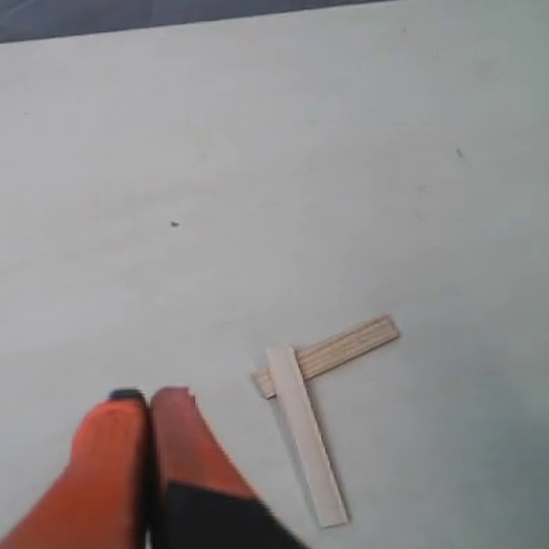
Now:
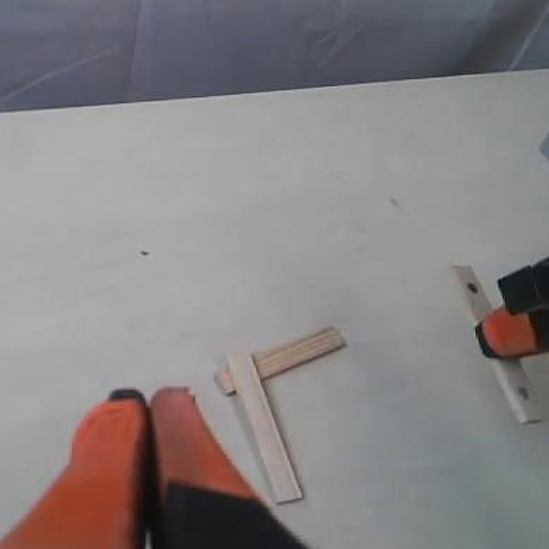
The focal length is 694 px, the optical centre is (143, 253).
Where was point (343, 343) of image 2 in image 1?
[397, 334]
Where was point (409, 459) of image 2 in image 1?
[465, 473]
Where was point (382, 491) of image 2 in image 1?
[435, 512]
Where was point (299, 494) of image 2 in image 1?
[344, 517]
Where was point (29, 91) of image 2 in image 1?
[39, 3]
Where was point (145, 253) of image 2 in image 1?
[174, 225]
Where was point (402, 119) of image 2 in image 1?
[471, 47]
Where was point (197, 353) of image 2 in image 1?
[233, 348]
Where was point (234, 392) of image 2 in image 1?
[274, 396]
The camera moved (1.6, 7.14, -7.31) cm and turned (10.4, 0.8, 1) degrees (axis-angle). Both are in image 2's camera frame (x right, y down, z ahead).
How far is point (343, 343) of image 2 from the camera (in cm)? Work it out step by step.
Same point in image 1: (397, 334)
Lens distortion: small
With the camera's turn undone = (397, 334) rotated by (-10.4, -0.8, -1) degrees = (398, 461)
Disparity in y = 461 - 343 = 118 px
Pixels from centre = 461 - 253 = 208 px
Depth = (focal length * move down - pixels from centre * move ahead) / disparity = (694 * 7.14 - 208 * (-7.31)) / 118 = (4955.16 - (-1520.48)) / 118 = 6475.64 / 118 = 54.9 cm
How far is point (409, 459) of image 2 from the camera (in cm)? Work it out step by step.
Same point in image 1: (465, 473)
Lens distortion: small
With the camera's turn undone = (465, 473) rotated by (-10.4, -0.8, -1) degrees = (483, 614)
Disparity in y = 614 - 459 = 155 px
Pixels from centre = 614 - 253 = 361 px
Depth = (focal length * move down - pixels from centre * move ahead) / disparity = (694 * 7.14 - 361 * (-7.31)) / 155 = (4955.16 - (-2638.91)) / 155 = 7594.07 / 155 = 49.0 cm
